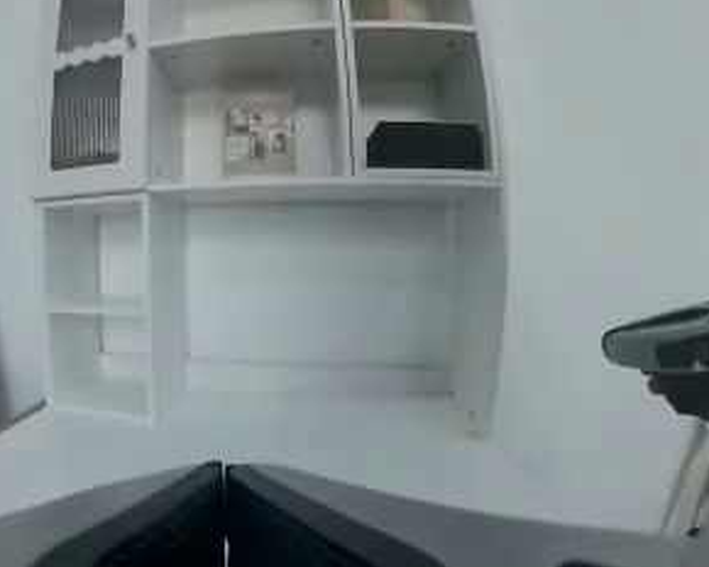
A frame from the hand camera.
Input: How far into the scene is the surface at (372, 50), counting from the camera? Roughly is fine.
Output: It's roughly 0.74 m from the lens.
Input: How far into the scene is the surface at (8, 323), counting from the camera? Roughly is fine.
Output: It's roughly 0.79 m from the lens.
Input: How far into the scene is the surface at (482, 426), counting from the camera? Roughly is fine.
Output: It's roughly 0.78 m from the lens.
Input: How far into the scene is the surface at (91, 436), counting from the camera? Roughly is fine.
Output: It's roughly 0.57 m from the lens.
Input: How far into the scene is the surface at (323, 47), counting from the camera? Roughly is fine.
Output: It's roughly 0.72 m from the lens.
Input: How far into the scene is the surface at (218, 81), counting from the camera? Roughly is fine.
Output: It's roughly 0.80 m from the lens.
